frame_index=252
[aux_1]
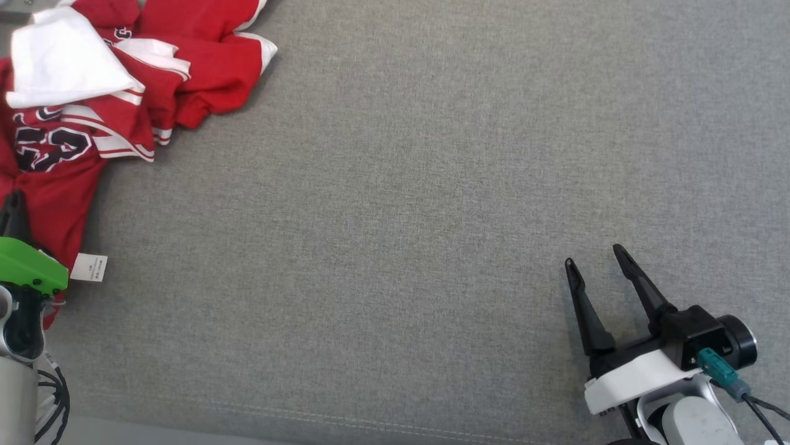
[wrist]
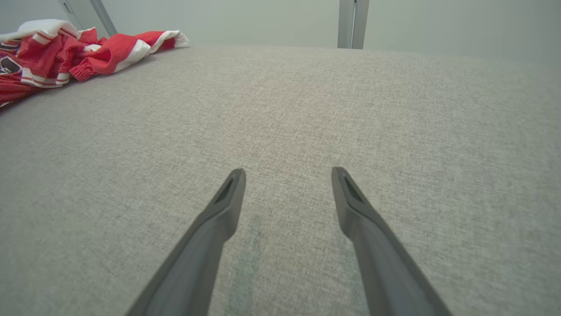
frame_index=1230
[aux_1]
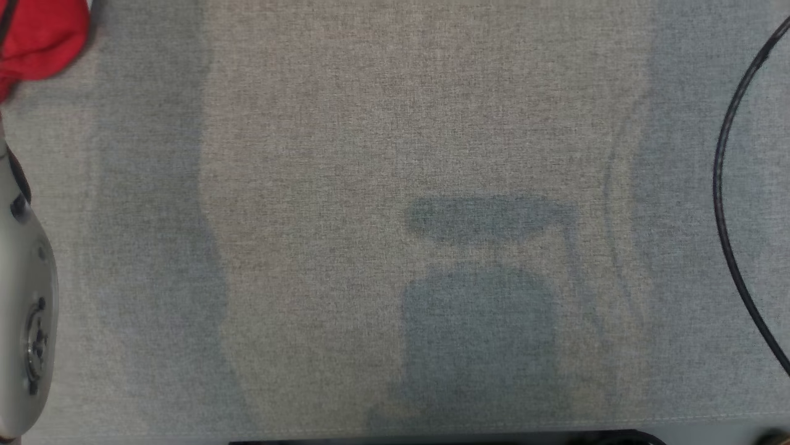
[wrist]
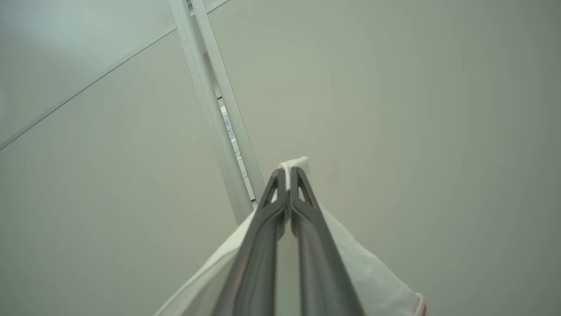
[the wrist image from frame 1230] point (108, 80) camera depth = 46.3cm.
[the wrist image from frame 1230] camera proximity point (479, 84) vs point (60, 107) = Point (479, 84).
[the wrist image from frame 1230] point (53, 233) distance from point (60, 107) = 29.8cm.
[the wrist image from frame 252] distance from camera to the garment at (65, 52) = 31.3cm.
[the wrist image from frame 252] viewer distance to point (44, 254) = 13.4cm.
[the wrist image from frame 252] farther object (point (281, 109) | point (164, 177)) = Point (281, 109).
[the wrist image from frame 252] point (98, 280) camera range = 11.7cm.
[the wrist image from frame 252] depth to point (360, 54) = 28.8cm.
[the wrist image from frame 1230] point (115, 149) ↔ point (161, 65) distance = 20.6cm.
